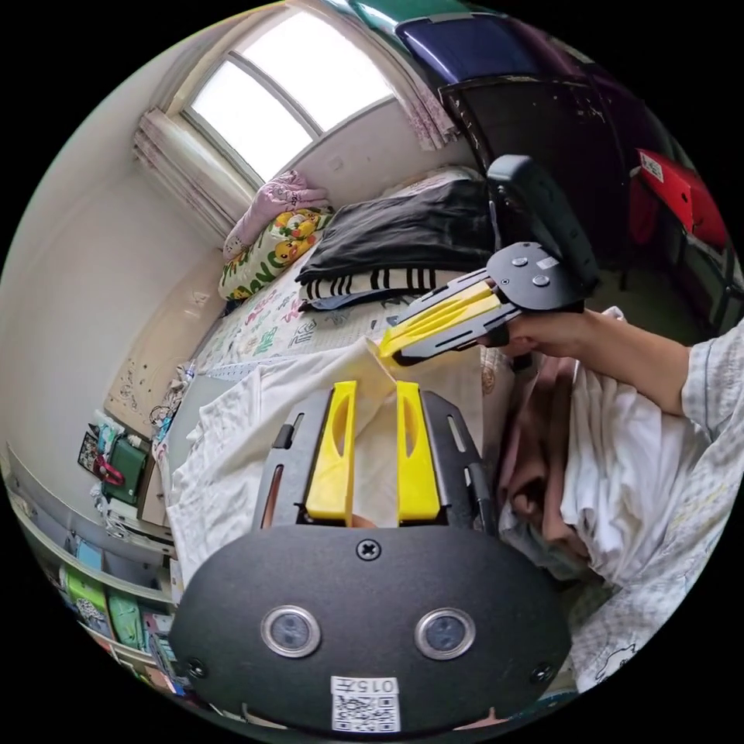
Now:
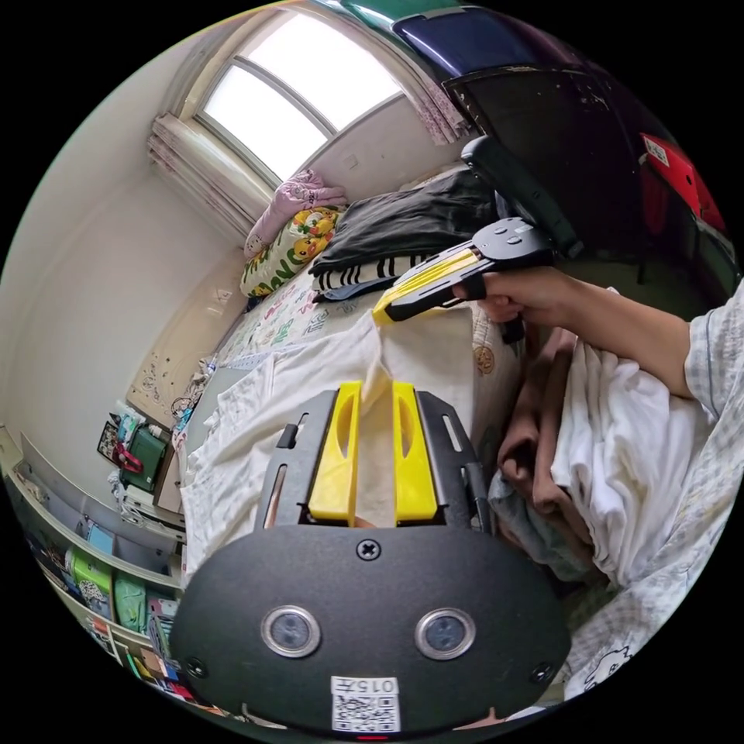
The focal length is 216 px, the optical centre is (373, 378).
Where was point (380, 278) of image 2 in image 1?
[374, 290]
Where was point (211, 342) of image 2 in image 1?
[188, 347]
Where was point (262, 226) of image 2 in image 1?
[242, 228]
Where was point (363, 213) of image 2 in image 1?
[353, 219]
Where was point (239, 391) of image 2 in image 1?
[223, 406]
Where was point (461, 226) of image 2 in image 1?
[458, 240]
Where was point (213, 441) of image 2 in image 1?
[198, 457]
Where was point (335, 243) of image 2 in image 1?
[323, 250]
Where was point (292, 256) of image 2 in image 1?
[273, 259]
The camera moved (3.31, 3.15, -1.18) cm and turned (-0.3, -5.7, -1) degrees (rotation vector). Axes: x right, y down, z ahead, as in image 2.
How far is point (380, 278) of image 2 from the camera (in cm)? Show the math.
Match in image 1: (374, 290)
Lens distortion: small
Corrected for the turn = (374, 290) rotated by (0.3, 5.7, 1) degrees = (397, 288)
Parallax in x = 397 - 380 = 17 px
Pixels from centre = 397 - 373 = 24 px
Depth = (focal length * move right - pixels from centre * move ahead) / parallax = (216 * 3.31 - 24 * (-1.18)) / 17 = (714.96 - (-28.32)) / 17 = 743.28 / 17 = 43.7 cm
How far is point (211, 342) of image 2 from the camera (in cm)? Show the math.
Match in image 1: (188, 347)
Lens distortion: too large to triangulate
Depth by eye ≈ 230.1 cm
